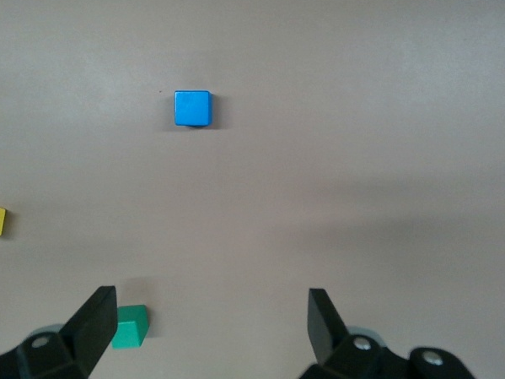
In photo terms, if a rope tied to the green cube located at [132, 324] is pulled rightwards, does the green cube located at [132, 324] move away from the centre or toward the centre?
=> Toward the centre.
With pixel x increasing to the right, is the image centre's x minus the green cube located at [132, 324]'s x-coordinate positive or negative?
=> Positive.
